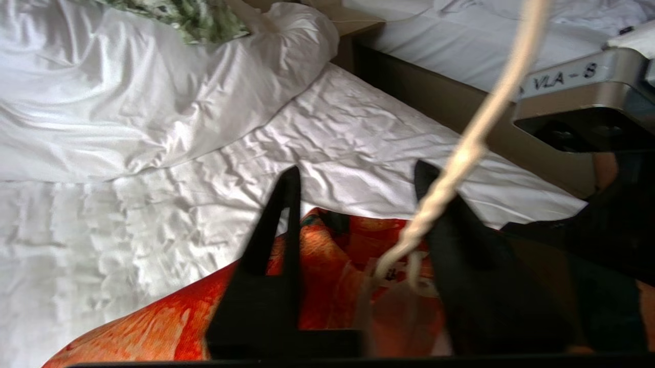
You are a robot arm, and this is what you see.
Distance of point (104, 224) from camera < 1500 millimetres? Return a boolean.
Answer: true
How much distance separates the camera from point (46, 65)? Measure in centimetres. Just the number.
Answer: 67.4
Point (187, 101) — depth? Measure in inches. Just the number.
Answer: 29.6
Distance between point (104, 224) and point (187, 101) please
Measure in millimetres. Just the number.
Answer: 313
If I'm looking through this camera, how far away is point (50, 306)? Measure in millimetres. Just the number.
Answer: 538
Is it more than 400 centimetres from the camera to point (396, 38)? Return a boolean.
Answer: false
